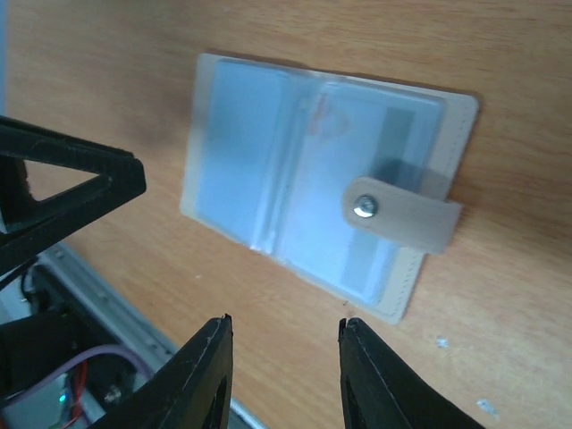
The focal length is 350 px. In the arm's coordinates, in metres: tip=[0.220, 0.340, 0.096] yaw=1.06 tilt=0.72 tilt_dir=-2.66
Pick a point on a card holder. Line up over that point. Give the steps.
Card holder: at (284, 138)
Where the gripper would land: (389, 275)
Error right in the image ≈ -0.056 m
Error up in the image ≈ 0.065 m
Image right, in the arm's axes = (cos(yaw), sin(yaw)) = (cos(1.06), sin(1.06)) = (0.489, 0.872)
Image up, in the arm's axes = (-sin(yaw), cos(yaw)) = (-0.872, 0.489)
Move = error right × image right + error up × image up = -0.056 × (0.489, 0.872) + 0.065 × (-0.872, 0.489) = (-0.084, -0.017) m
New position = tip + move = (0.220, 0.340) + (-0.084, -0.017) = (0.136, 0.323) m
Distance to move = √((-0.084)² + (-0.017)²) = 0.086 m
Lined up to begin with (within 0.02 m)? 0.086 ≥ 0.02, so no
